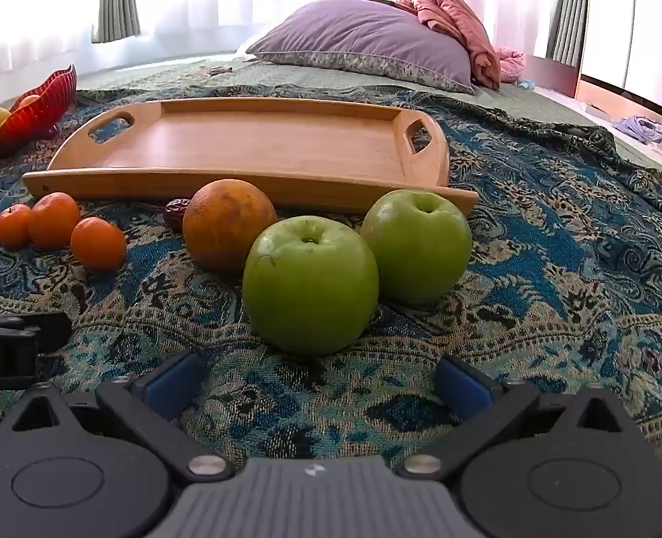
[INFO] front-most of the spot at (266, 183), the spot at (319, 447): the spot at (319, 447)
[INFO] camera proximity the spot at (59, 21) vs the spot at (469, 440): the spot at (469, 440)
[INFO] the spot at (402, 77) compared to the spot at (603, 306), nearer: the spot at (603, 306)
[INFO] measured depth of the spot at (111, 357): 13.8 cm
